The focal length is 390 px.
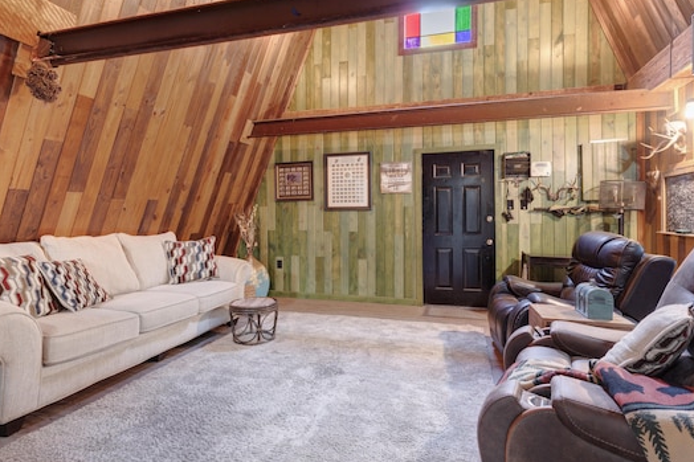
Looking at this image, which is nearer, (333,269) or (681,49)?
(681,49)

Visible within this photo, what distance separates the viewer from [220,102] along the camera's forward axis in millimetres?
4053

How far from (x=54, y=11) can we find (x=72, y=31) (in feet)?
0.65

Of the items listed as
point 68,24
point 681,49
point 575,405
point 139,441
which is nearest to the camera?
point 575,405

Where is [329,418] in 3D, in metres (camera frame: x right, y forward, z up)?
(-0.10, 2.23, -1.06)

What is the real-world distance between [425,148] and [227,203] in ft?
8.94

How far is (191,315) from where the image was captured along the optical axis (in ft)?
10.9

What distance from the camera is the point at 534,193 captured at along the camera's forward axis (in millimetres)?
4585

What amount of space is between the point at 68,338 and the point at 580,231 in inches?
190

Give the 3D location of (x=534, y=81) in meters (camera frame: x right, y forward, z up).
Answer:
(2.26, 4.57, 1.80)

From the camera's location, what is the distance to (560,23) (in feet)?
14.6

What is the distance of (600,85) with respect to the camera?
4.34m

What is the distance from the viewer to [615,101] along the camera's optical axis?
3563mm

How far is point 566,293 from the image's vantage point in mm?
3291

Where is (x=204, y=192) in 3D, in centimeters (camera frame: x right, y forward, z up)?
(-171, 474, 47)

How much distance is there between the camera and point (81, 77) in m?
2.83

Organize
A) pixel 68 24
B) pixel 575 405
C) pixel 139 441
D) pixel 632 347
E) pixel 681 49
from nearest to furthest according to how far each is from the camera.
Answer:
pixel 575 405 → pixel 632 347 → pixel 139 441 → pixel 68 24 → pixel 681 49

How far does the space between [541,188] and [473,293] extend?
1.50 meters

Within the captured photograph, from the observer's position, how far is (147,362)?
3.16m

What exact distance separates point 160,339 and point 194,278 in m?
0.99

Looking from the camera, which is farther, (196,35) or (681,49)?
(681,49)

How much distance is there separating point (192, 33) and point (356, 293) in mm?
3755

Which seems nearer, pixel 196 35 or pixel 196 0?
pixel 196 35
